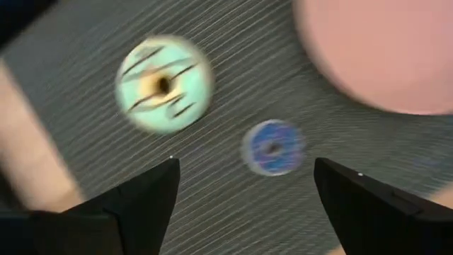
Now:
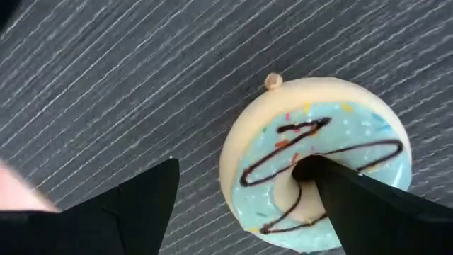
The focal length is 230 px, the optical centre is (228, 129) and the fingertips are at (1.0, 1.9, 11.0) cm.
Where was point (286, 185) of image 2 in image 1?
[147, 86]
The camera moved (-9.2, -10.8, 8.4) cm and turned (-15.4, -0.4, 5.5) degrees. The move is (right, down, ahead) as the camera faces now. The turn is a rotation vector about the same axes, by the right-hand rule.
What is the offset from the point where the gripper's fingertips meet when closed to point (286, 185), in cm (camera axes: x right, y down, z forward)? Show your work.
Same point in image 1: (147, 86)
Lens distortion: small
With the camera's turn undone = (147, 86) rotated by (15.4, 0.4, -5.5) degrees = (135, 26)
Shift in y = 26 - 185 = -159 px
Pixels from centre = 26 - 129 = -103 px
Depth = (focal length * move down - pixels from centre * move ahead) / shift = (230 * (-10.8) - (-103) * 8.4) / (-159) = (-2484 - (-865.2)) / (-159) = -1618.8 / (-159) = 10.2 cm
Right of the camera = (x - centre x) * depth / focal length = (286 - 228) * 10.2 / 230 = 2.6 cm
Down from the camera = (y - centre y) * depth / focal length = (185 - 129) * 10.2 / 230 = 2.5 cm
From the fingertips = (right, down, depth) - fingertips = (2.6, 2.5, 10.2) - (1.0, 1.9, 11.0) = (1.6, 0.6, -0.8) cm
Would the fingertips close on that exact spot? yes
